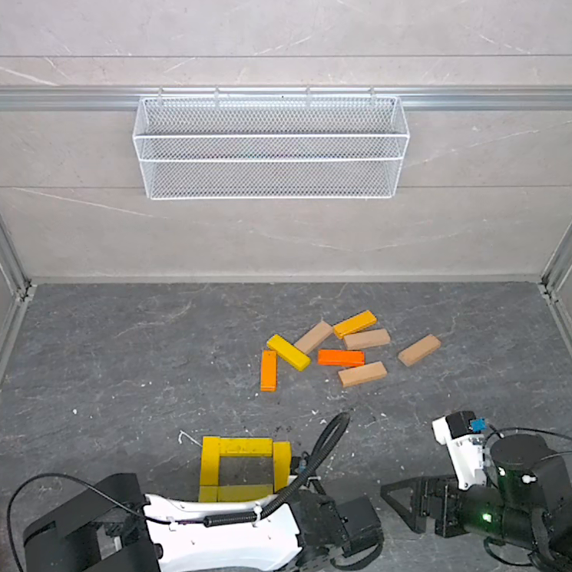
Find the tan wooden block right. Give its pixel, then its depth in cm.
(412, 353), 109.9 cm
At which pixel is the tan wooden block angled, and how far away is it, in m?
(313, 338), 1.126 m
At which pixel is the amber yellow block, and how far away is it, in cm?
(365, 319), 115.4 cm
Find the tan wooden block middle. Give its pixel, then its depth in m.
(379, 337), 1.128 m
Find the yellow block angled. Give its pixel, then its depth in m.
(285, 349), 1.103 m
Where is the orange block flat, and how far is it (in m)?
(324, 357), 1.097 m
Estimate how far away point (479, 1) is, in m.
0.834
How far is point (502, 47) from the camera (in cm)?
88.7
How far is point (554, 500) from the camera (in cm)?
56.6
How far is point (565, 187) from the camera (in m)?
1.103
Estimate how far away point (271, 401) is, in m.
1.040
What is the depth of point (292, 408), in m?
1.030
